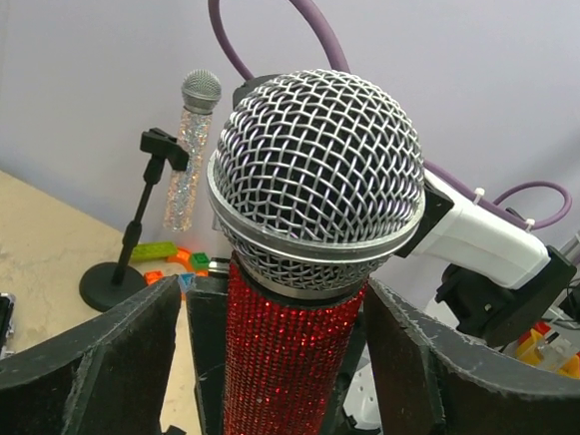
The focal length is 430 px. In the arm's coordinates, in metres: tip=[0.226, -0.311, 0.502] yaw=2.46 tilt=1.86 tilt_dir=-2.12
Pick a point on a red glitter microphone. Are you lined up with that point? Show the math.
Red glitter microphone: at (314, 165)
Where the gripper would land if lowered vertically: below the image
Offset right in the image ≈ -0.013 m
Offset up in the image ≈ -0.030 m (measured parallel to the ground, though from here the point appears above the landing spot)
Image right, in the arm's axes = (cos(yaw), sin(yaw)) = (cos(2.46), sin(2.46)) = (-0.777, 0.630)
Image up, in the arm's axes = (-sin(yaw), cos(yaw)) = (-0.630, -0.777)
Move = offset right × image right + offset up × image up = -0.013 × (-0.777, 0.630) + (-0.030) × (-0.630, -0.777) = (0.029, 0.015) m
Target = tip + move = (0.226, -0.311) + (0.029, 0.015) = (0.255, -0.296) m
Distance to move = √(0.029² + 0.015²) = 0.033 m
Lined up (within 0.02 m)? 0.033 ≥ 0.02, so no
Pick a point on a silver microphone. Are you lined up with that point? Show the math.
Silver microphone: at (201, 85)
Where the gripper would land if lowered vertically: below the image
Offset right in the image ≈ -0.084 m
Offset up in the image ≈ 0.426 m
Image right, in the arm's axes = (cos(yaw), sin(yaw)) = (cos(2.46), sin(2.46)) = (-0.777, 0.630)
Image up, in the arm's axes = (-sin(yaw), cos(yaw)) = (-0.630, -0.777)
Move = offset right × image right + offset up × image up = -0.084 × (-0.777, 0.630) + 0.426 × (-0.630, -0.777) = (-0.203, -0.384) m
Target = tip + move = (0.226, -0.311) + (-0.203, -0.384) = (0.023, -0.695) m
Distance to move = √((-0.203)² + (-0.384)²) = 0.434 m
Lined up (within 0.02 m)? 0.434 ≥ 0.02, so no
